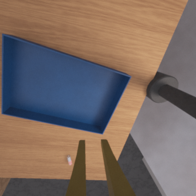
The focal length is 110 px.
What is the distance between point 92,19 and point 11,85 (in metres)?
0.280

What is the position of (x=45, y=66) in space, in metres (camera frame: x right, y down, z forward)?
(-0.142, -0.086, 0.286)

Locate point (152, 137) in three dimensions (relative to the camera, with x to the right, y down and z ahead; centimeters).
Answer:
(33.9, 24.8, 74.0)

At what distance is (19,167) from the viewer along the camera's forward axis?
0.440 m

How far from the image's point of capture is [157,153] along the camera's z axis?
2.243 feet

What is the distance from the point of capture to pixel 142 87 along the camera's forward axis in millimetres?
366

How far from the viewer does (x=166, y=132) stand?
64.6cm

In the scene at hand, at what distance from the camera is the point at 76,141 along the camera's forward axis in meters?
0.423

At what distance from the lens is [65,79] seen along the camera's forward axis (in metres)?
0.310

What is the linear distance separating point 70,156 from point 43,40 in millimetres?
425

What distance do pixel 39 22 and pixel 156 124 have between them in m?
0.766

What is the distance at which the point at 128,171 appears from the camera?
2224 mm

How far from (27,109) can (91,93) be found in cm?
20.9

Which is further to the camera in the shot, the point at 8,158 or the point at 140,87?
the point at 8,158

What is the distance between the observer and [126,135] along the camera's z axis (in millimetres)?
450
